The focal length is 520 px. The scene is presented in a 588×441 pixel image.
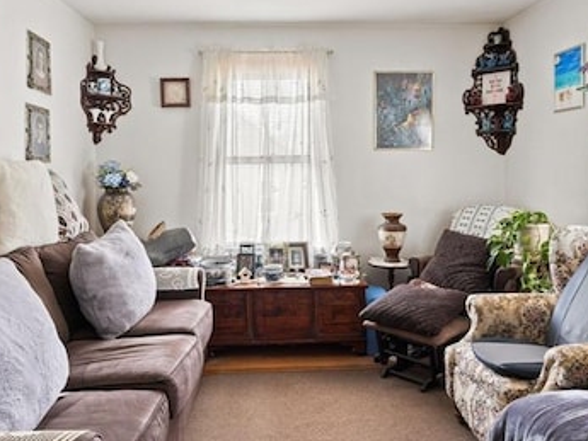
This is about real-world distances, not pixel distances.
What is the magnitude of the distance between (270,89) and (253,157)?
1.80 feet

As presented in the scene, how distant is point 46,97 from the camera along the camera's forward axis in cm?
318

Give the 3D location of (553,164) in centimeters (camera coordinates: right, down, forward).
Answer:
(174, -39, 350)

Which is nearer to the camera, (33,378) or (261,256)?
(33,378)

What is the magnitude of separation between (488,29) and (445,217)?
1.54 m

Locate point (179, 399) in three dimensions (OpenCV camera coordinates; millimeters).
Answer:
(-445, 685, 2071)

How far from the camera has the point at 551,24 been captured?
341 centimetres

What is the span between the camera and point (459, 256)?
3554 mm

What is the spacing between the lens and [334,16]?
3779mm

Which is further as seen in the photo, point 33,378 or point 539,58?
point 539,58

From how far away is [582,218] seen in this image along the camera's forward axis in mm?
3182

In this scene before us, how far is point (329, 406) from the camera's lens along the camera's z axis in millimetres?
2949

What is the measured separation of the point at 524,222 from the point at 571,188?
0.47 metres

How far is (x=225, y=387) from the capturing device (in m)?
3.22

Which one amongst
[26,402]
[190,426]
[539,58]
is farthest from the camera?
[539,58]

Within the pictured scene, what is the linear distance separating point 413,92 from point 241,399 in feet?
8.62

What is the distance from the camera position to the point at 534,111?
147 inches

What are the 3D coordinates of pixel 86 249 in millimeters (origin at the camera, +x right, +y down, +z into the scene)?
(-972, 128, 2427)

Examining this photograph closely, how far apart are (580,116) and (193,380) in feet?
8.82

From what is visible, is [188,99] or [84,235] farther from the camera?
[188,99]

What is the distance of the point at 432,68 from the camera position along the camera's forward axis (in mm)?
4108

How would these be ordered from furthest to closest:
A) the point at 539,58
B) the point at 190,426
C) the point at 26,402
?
the point at 539,58 → the point at 190,426 → the point at 26,402

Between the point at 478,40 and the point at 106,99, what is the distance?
296 centimetres
